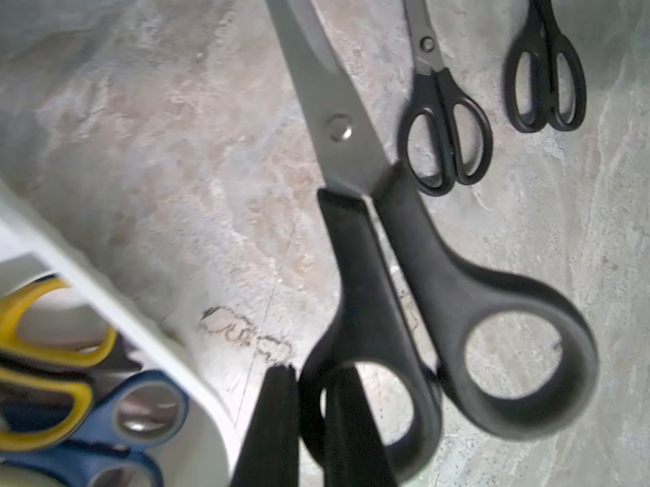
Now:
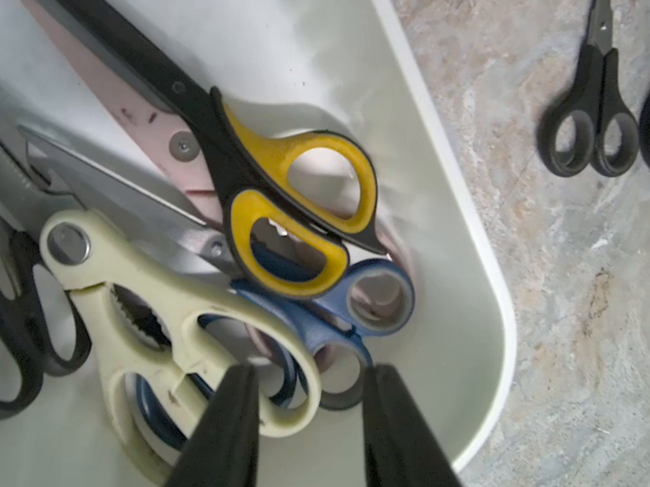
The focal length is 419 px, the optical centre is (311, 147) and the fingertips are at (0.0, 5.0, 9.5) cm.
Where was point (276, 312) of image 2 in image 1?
[40, 462]
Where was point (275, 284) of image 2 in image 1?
[14, 442]
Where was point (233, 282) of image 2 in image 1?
out of view
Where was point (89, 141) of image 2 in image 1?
out of view
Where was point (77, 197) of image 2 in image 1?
out of view
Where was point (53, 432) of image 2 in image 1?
out of view
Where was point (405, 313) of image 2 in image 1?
[180, 416]
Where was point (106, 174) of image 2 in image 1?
out of view
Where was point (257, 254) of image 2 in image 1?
[2, 413]
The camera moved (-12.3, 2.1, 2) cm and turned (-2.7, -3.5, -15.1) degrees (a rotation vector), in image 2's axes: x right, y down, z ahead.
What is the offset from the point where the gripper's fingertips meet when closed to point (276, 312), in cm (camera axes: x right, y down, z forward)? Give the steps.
In image 1: (40, 462)
Lens distortion: small
Corrected for the turn = (40, 462) rotated by (2.7, 3.5, 15.1) degrees = (18, 349)
Disparity in x = 18 − 276 = -258 px
Pixels from centre = 18 − 311 = -293 px
Depth = (focal length × move right − pixels from centre × move ahead) ÷ disparity = (419 × (-12.3) − (-293) × 2) ÷ (-258) = (-5153.7 − (-586)) ÷ (-258) = -4567.7 ÷ (-258) = 17.7 cm
Right of the camera ≈ -1.5 cm
Down from the camera ≈ 6.6 cm
From the fingertips = (right, down, depth) − fingertips = (-1.5, 6.6, 17.7) − (0.0, 5.0, 9.5) = (-1.5, 1.6, 8.2) cm
Between the fingers? no
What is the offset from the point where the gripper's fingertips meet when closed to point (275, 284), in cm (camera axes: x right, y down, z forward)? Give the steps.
In image 1: (14, 442)
Lens distortion: small
Corrected for the turn = (14, 442) rotated by (2.7, 3.5, 15.1) degrees = (-1, 325)
Disparity in x = -1 − 275 = -276 px
Pixels from centre = -1 − 311 = -312 px
Depth = (focal length × move right − pixels from centre × move ahead) ÷ disparity = (419 × (-12.3) − (-312) × 2) ÷ (-276) = (-5153.7 − (-624)) ÷ (-276) = -4529.7 ÷ (-276) = 16.4 cm
Right of the camera ≈ -1.4 cm
Down from the camera ≈ 5.0 cm
From the fingertips = (right, down, depth) − fingertips = (-1.4, 5.0, 16.4) − (0.0, 5.0, 9.5) = (-1.4, 0.0, 6.9) cm
Between the fingers? no
